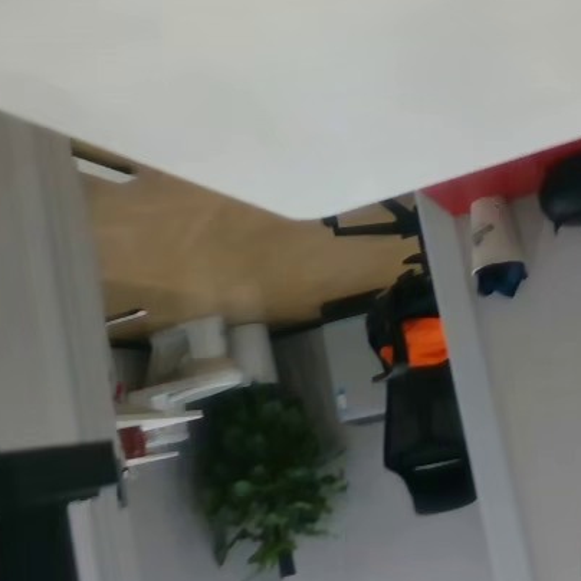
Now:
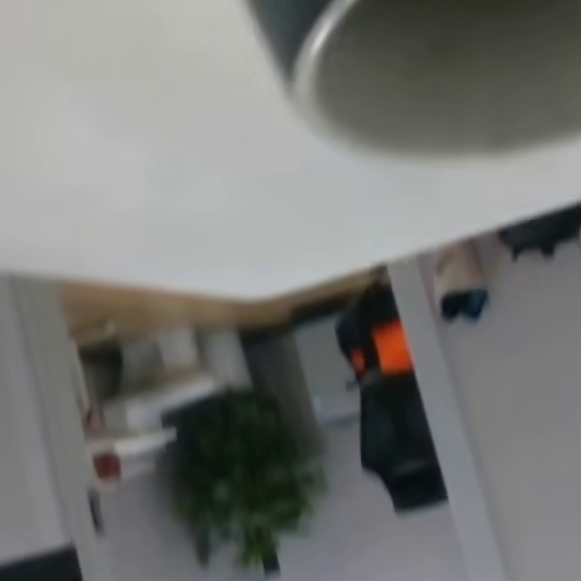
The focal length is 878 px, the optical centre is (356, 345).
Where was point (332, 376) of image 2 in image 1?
[358, 375]
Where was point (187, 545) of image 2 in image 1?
[205, 543]
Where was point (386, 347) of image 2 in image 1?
[415, 341]
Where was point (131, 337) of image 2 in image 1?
[161, 327]
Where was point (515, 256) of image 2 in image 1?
[557, 229]
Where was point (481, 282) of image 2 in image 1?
[520, 256]
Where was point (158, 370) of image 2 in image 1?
[186, 361]
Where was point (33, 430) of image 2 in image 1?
[64, 395]
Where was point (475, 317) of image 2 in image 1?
[511, 292]
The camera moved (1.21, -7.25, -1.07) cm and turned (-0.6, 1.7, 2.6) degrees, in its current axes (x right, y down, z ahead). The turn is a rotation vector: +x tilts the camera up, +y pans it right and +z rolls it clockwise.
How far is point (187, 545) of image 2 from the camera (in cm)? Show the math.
Match in image 1: (205, 543)
Lens distortion: small
Corrected for the turn = (205, 543) rotated by (0.6, -1.7, -2.6) degrees = (187, 542)
Parallax in y = 542 - 545 = -3 px, too small to triangulate
Estimated depth ~ 728.2 cm
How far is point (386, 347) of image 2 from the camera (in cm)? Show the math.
Match in image 1: (415, 341)
Lens distortion: small
Corrected for the turn = (415, 341) rotated by (0.6, -1.7, -2.6) degrees = (388, 330)
Parallax in y = 330 - 347 = -17 px
Pixels from centre = 330 - 345 = -15 px
Depth = (focal length * move down - pixels from centre * move ahead) / parallax = (878 * (-7.25) - (-15) * (-1.07)) / (-17) = (-6365.5 - 16.05) / (-17) = -6381.55 / (-17) = 375.4 cm
